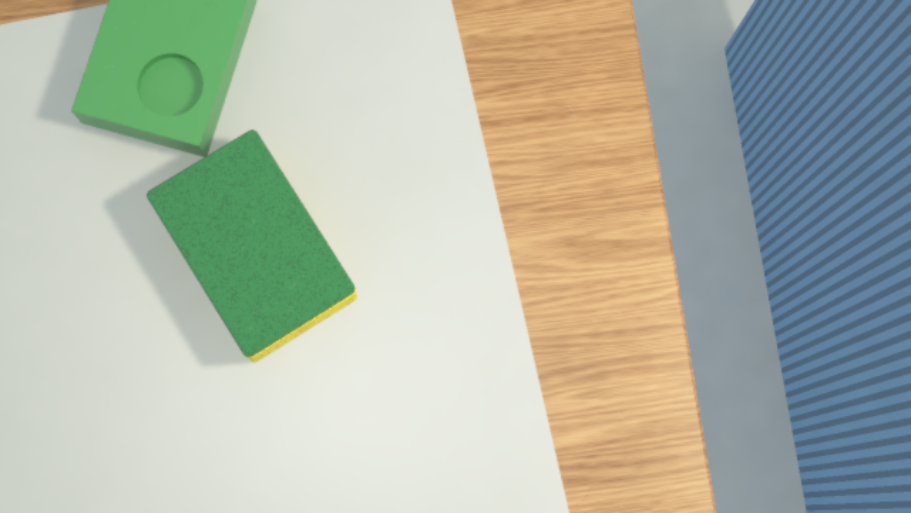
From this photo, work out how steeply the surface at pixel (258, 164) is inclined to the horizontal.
Approx. 0°
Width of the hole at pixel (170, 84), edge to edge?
Approx. 4 cm
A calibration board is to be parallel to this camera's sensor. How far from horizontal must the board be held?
Approx. 11°
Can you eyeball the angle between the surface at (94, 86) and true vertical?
Approx. 90°
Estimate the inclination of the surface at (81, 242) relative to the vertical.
Approx. 90°
